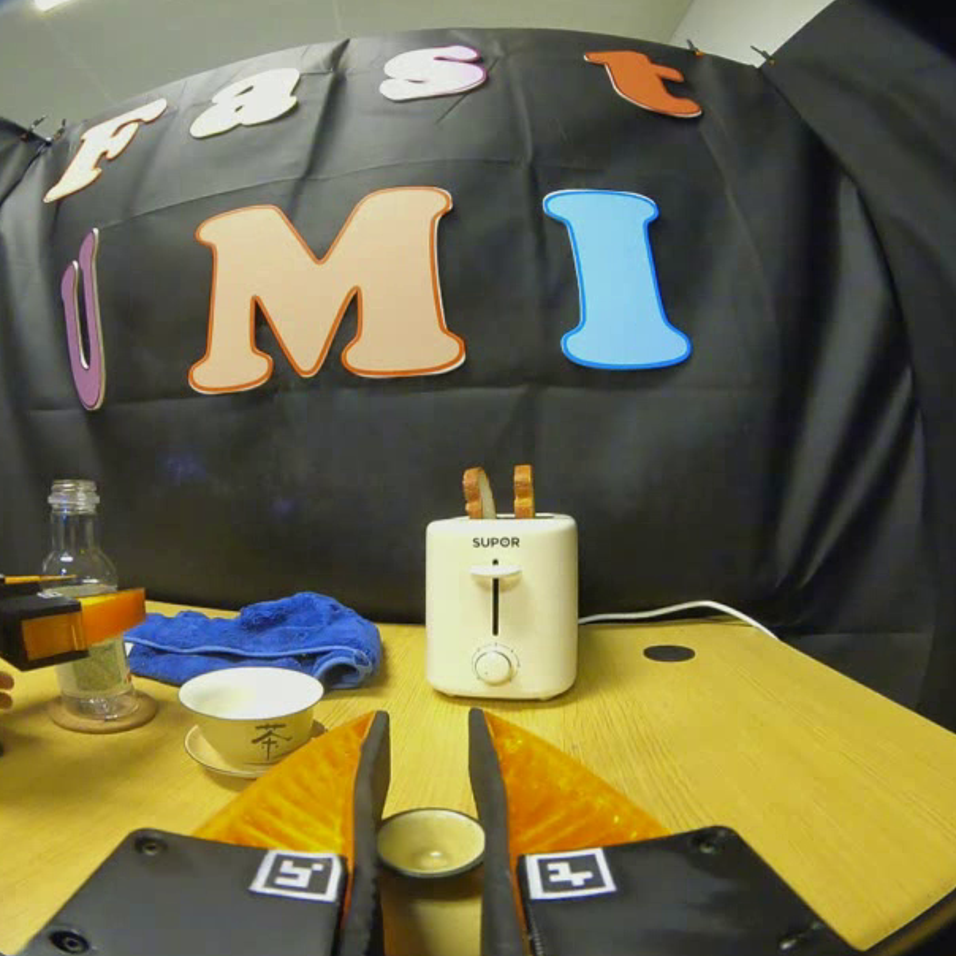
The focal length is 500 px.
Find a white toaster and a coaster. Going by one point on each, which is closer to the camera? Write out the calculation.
White toaster: at (500, 559), depth ~ 38.4 cm
Coaster: at (64, 717), depth ~ 28.4 cm
Comparison: 28.4 < 38.4
Closer to the camera: coaster
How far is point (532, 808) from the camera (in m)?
0.09
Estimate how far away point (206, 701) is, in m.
0.27
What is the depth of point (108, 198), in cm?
66.9
